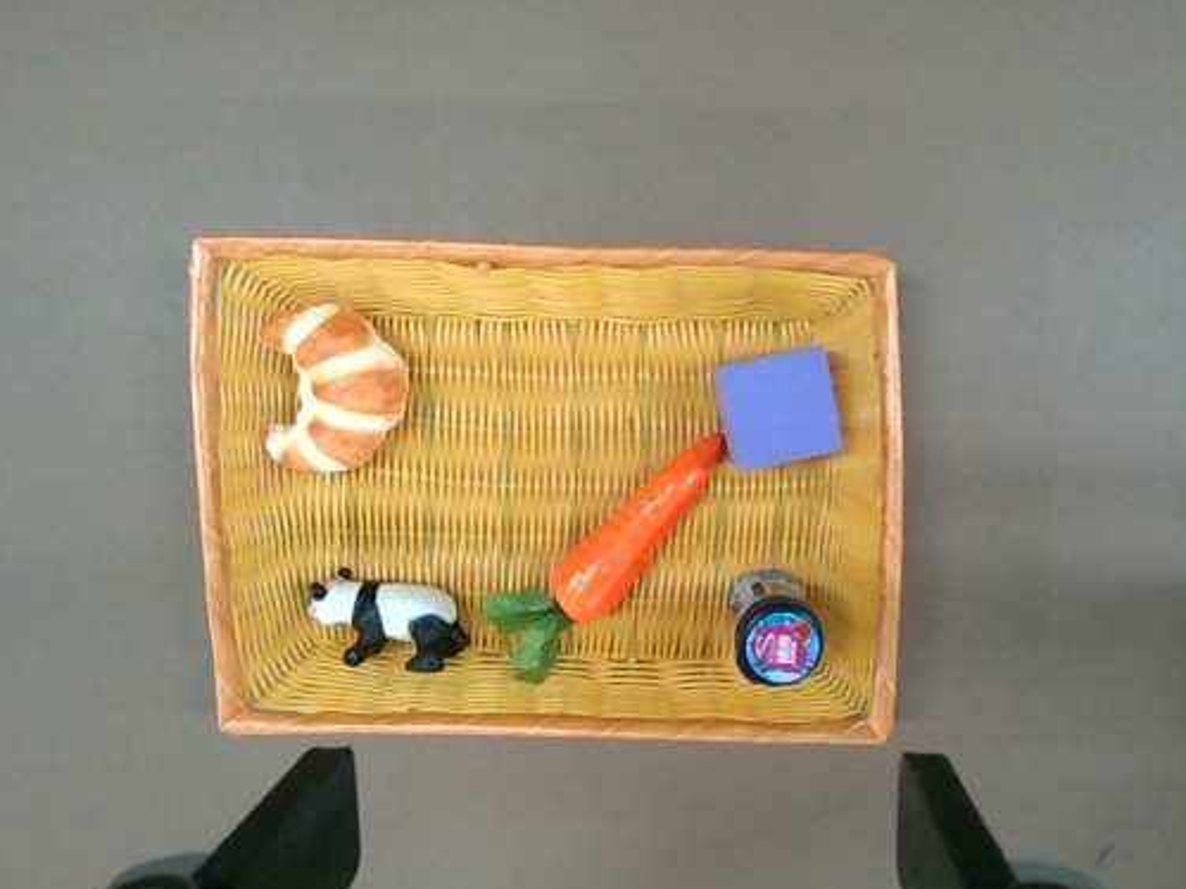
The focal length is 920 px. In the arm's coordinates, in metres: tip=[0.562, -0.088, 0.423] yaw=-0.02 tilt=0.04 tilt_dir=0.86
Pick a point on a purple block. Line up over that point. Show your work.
Purple block: at (780, 414)
Going straight down, the gripper lands at: (652, 526)
Error right in the picture ≈ 0.074 m
Error up in the picture ≈ 0.065 m
Picture right, in the arm's axes = (cos(yaw), sin(yaw)) = (cos(-0.02), sin(-0.02)) = (1.000, -0.020)
Picture up, in the arm's axes = (-sin(yaw), cos(yaw)) = (0.020, 1.000)
Move = error right * picture right + error up * picture up = 0.074 * (1.000, -0.020) + 0.065 * (0.020, 1.000) = (0.075, 0.064) m
New position = tip + move = (0.562, -0.088) + (0.075, 0.064) = (0.637, -0.024) m
Length of the move = sqrt(0.075^2 + 0.064^2) = 0.099 m
Lined up to begin with (within 0.02 m)? 0.099 >= 0.02, so no
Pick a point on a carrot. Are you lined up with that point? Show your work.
Carrot: at (600, 569)
Going straight down, the gripper lands at: (652, 526)
Error right in the picture ≈ -0.032 m
Error up in the picture ≈ -0.024 m
Picture right, in the arm's axes = (cos(yaw), sin(yaw)) = (cos(-0.02), sin(-0.02)) = (1.000, -0.020)
Picture up, in the arm's axes = (-sin(yaw), cos(yaw)) = (0.020, 1.000)
Move = error right * picture right + error up * picture up = -0.032 * (1.000, -0.020) + (-0.024) * (0.020, 1.000) = (-0.032, -0.023) m
New position = tip + move = (0.562, -0.088) + (-0.032, -0.023) = (0.530, -0.111) m
Length of the move = sqrt((-0.032)^2 + (-0.023)^2) = 0.039 m
Lined up (within 0.02 m)? 0.039 >= 0.02, so no
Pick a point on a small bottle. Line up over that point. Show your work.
Small bottle: at (780, 640)
Going straight down, the gripper lands at: (652, 526)
Error right in the picture ≈ 0.069 m
Error up in the picture ≈ -0.058 m
Picture right, in the arm's axes = (cos(yaw), sin(yaw)) = (cos(-0.02), sin(-0.02)) = (1.000, -0.020)
Picture up, in the arm's axes = (-sin(yaw), cos(yaw)) = (0.020, 1.000)
Move = error right * picture right + error up * picture up = 0.069 * (1.000, -0.020) + (-0.058) * (0.020, 1.000) = (0.068, -0.059) m
New position = tip + move = (0.562, -0.088) + (0.068, -0.059) = (0.630, -0.147) m
Length of the move = sqrt(0.068^2 + (-0.059)^2) = 0.090 m
Lined up to begin with (within 0.02 m)? 0.090 >= 0.02, so no
